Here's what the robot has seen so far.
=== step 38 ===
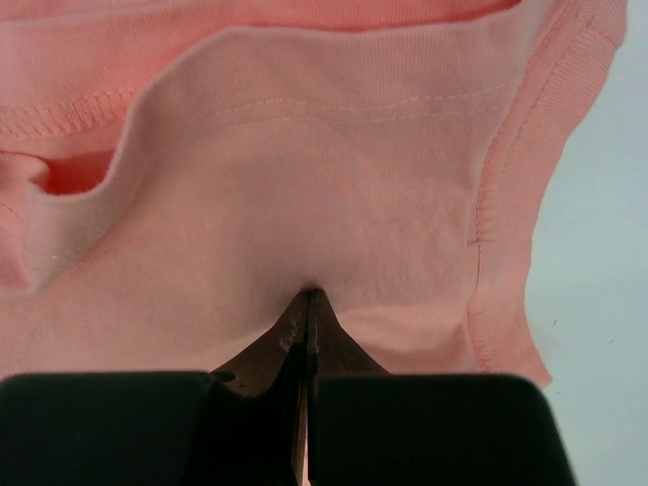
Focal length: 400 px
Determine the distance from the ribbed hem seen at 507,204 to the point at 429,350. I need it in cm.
6.7
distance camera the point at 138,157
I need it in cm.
11.5
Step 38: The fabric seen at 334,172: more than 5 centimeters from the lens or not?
Yes.
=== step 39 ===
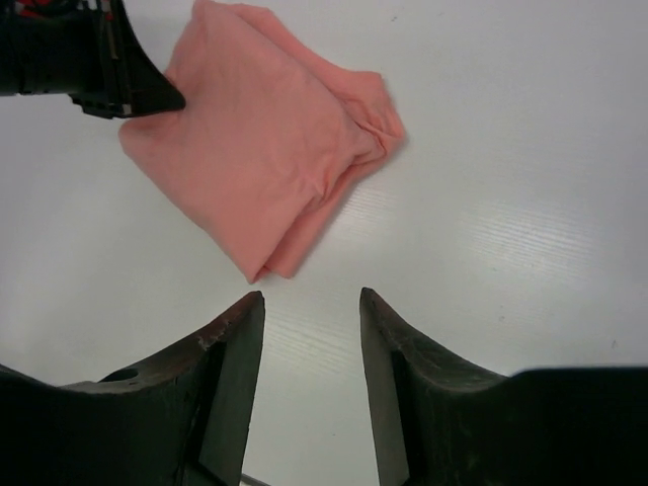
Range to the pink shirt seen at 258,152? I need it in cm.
39.3
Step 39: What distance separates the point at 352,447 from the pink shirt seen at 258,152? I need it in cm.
30.5
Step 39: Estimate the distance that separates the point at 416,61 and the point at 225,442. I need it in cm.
38.8
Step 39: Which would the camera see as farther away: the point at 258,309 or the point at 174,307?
point at 174,307
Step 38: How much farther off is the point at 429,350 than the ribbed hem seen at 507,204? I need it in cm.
2.6
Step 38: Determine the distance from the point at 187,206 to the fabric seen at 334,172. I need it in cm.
4.8
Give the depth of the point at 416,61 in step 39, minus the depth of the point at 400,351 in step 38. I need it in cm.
22.2
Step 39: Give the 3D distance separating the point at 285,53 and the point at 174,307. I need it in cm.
29.7
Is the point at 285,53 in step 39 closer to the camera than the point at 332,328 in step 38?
No.
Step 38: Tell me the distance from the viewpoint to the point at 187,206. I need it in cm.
12.8
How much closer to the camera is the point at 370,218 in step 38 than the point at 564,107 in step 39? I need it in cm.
21.6
